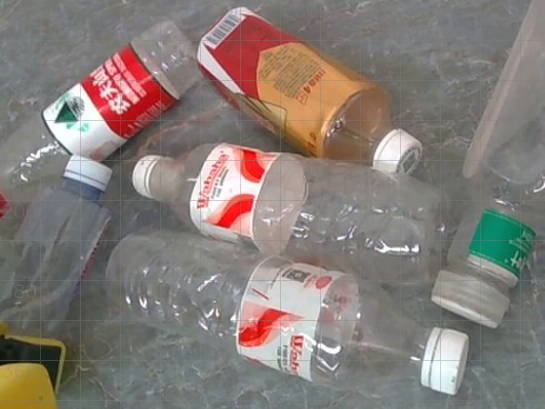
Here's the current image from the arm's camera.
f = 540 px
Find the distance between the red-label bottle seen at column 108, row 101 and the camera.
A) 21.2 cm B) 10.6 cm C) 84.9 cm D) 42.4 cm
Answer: D)
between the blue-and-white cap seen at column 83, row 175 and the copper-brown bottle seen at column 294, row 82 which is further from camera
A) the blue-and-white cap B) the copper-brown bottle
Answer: A)
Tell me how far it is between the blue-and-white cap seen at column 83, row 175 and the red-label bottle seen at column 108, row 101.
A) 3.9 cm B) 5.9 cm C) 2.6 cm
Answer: B)
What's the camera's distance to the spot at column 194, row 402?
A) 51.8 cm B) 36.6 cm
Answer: B)
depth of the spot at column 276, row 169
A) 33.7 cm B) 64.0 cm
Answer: A)
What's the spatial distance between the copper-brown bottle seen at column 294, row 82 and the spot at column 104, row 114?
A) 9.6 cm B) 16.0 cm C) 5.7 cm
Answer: B)
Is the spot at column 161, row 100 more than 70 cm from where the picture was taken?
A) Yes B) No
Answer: B)
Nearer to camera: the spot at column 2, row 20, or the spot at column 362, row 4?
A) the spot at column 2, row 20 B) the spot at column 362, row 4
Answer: B)
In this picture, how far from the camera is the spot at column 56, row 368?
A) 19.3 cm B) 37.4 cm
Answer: B)
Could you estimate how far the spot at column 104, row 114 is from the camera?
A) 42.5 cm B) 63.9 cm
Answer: A)
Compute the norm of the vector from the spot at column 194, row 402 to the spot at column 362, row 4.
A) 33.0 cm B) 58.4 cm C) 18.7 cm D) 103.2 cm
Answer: A)
